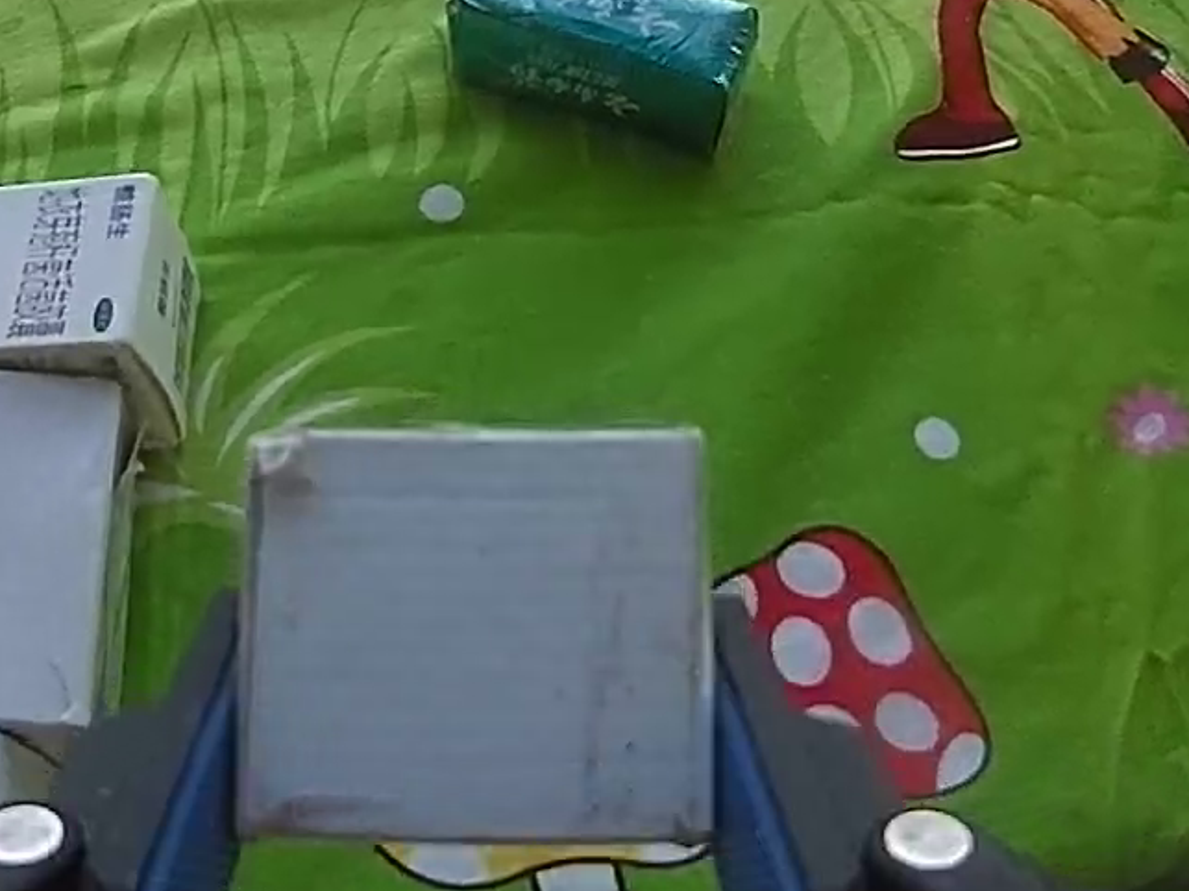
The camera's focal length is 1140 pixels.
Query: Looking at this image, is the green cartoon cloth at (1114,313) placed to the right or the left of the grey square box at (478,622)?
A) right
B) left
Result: A
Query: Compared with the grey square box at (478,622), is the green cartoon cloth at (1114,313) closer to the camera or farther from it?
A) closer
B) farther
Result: B
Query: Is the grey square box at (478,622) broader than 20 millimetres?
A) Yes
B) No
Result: A
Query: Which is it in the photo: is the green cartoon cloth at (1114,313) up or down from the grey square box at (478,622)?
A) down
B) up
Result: B
